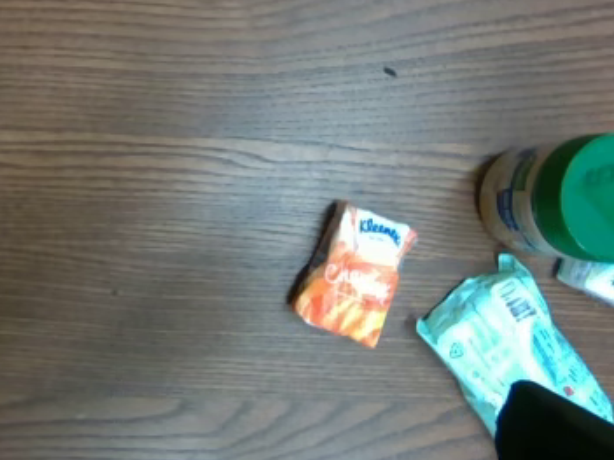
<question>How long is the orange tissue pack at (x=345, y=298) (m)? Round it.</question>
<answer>0.07 m.</answer>
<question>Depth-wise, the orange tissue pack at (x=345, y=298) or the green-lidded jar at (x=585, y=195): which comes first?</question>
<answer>The green-lidded jar.</answer>
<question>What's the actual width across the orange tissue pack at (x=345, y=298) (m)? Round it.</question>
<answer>0.05 m.</answer>
